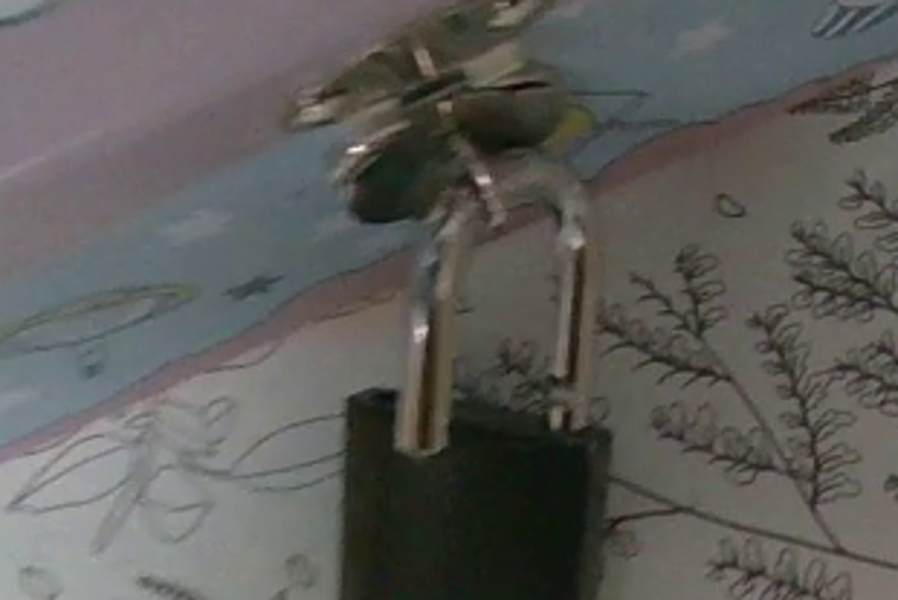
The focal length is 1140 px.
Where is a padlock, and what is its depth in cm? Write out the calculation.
Position in the image: (470, 557)
Edge pixels: (349, 405), (586, 413)
Size in the image = √((586 − 349)² + (413 − 405)²) = 237 px
Real size ≈ 2.9 cm
Distance = focal length × real size ÷ size in the image = 1140 × 2.9 ÷ 237 = 13.9 cm
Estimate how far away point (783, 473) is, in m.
0.147
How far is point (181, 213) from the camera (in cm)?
9.4
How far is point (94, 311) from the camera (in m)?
0.109
